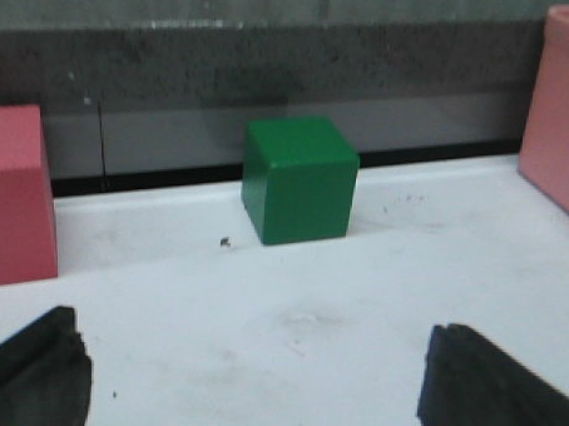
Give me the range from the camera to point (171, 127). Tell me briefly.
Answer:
Its depth is about 0.345 m.
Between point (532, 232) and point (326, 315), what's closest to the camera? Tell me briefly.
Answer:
That's point (326, 315).
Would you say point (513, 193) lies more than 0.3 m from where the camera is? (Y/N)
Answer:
Y
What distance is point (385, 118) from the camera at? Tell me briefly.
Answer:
0.387 m, roughly.
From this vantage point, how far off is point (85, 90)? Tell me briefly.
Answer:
0.316 m from the camera.
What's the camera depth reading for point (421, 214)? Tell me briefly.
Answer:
0.365 m or so.
